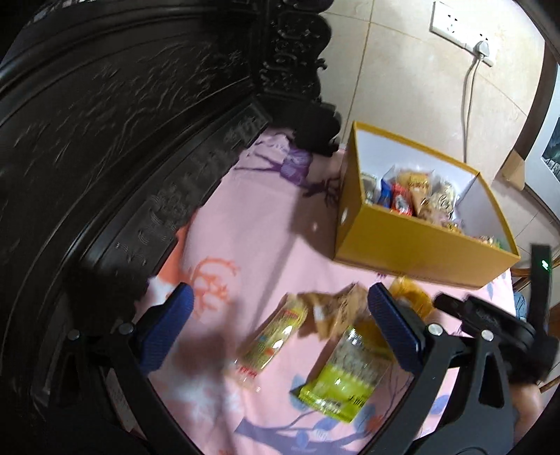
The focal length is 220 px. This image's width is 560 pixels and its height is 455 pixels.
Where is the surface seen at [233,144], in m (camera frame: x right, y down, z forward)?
(-0.076, -0.131, 0.338)

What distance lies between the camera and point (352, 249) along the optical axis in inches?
10.28

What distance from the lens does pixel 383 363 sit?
193 millimetres

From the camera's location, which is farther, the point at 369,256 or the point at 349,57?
the point at 349,57

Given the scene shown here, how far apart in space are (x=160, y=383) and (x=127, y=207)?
0.207 metres

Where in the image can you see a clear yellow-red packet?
[270, 343]

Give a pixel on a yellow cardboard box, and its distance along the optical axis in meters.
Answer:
[419,245], 0.220 meters

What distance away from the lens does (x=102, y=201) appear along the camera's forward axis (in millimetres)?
159

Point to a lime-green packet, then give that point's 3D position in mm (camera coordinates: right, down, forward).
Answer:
(346, 378), at (73, 170, 183)

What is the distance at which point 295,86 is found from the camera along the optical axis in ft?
1.220

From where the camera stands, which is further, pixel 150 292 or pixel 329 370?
pixel 150 292

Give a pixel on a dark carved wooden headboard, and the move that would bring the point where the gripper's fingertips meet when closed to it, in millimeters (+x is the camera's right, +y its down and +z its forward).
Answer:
[105, 140], offset (-162, -112, 10)

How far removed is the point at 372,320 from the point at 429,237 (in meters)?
0.121

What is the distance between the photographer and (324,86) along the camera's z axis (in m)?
0.418

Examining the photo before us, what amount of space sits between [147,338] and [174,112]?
0.836 ft

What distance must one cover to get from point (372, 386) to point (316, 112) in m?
0.470

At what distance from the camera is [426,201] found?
0.285m

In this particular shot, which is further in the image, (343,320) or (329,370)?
(343,320)

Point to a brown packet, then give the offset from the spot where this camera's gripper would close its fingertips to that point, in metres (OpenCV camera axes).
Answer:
[335, 308], offset (0.062, 0.060, 0.089)

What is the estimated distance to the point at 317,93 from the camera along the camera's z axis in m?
0.368

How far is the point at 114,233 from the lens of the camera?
0.176 metres

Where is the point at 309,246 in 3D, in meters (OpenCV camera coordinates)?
(0.044, 0.034, 0.310)
